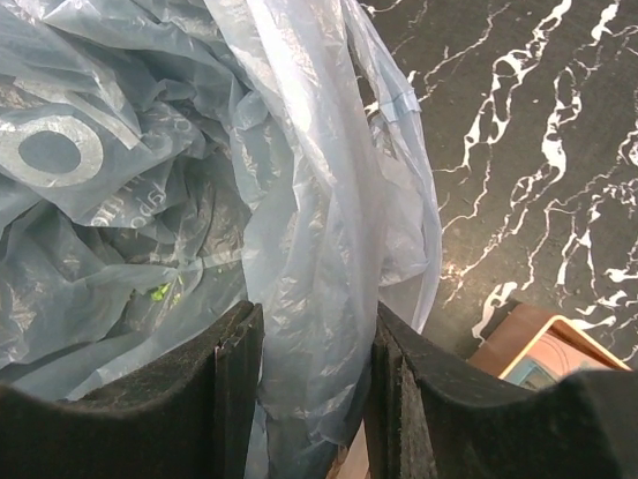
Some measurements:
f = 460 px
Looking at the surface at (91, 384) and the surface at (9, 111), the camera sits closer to the surface at (9, 111).
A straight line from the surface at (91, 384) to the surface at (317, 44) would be 8 inches long.
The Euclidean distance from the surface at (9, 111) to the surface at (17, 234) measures 3 inches.
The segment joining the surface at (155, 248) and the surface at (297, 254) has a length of 10 inches.
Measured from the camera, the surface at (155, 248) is 13 inches away.
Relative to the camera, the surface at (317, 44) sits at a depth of 4 inches.
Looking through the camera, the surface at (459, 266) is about 14 inches away.
